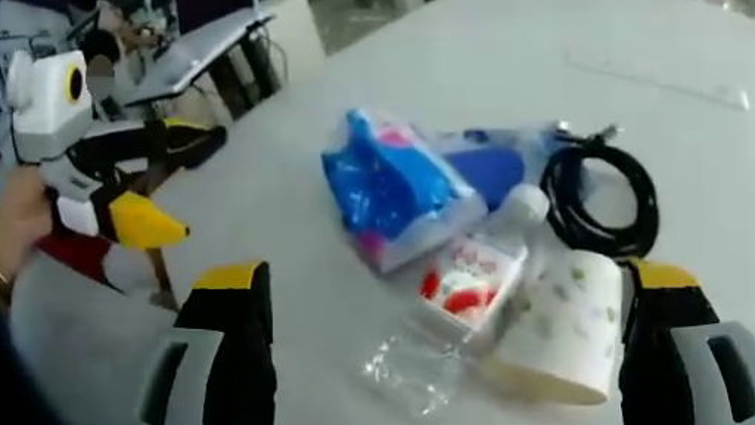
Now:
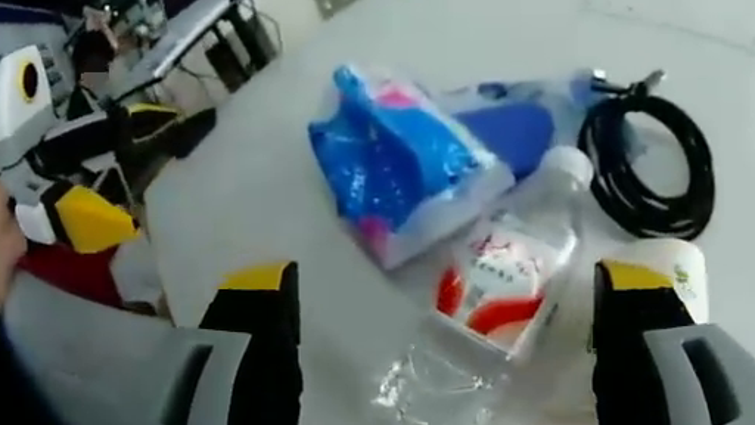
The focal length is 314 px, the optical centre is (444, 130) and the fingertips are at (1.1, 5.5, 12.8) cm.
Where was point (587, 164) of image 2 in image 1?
[544, 200]
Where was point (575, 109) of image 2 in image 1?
[543, 154]
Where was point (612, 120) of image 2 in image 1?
[571, 165]
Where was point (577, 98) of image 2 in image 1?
[546, 145]
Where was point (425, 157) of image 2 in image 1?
[418, 187]
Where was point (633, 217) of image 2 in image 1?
[581, 243]
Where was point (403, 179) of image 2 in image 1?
[399, 203]
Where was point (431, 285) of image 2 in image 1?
[416, 285]
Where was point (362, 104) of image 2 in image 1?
[368, 141]
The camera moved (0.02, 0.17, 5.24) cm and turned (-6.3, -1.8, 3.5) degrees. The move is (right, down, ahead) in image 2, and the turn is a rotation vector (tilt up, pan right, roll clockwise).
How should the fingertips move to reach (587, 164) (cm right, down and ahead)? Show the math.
Same point in image 1: (544, 200)
Lens distortion: too large to triangulate
Estimated depth ≈ 16.1 cm
Right of the camera ≈ 8.0 cm
Down from the camera ≈ 1.9 cm
Offset = (right, down, depth) - fingertips = (8.0, 1.9, 16.1) - (1.1, 5.5, 12.8) = (6.9, -3.6, 3.3) cm
Would the fingertips close on that exact spot? no
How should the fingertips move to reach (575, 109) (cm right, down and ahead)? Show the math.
Same point in image 1: (543, 154)
Lens distortion: too large to triangulate
Estimated depth ≈ 22.3 cm
Right of the camera ≈ 10.0 cm
Down from the camera ≈ -1.5 cm
Offset = (right, down, depth) - fingertips = (10.0, -1.5, 22.3) - (1.1, 5.5, 12.8) = (8.9, -7.0, 9.5) cm
Would the fingertips close on that exact spot? no
